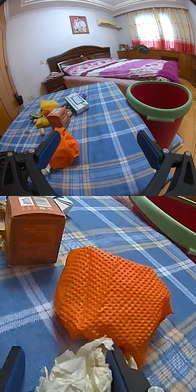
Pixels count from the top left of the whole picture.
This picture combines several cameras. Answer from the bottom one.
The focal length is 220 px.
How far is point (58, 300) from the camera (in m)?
0.147
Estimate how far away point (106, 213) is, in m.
0.317
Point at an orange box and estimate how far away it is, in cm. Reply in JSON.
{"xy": [34, 235], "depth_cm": 16.9}
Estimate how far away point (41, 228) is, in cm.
16.7
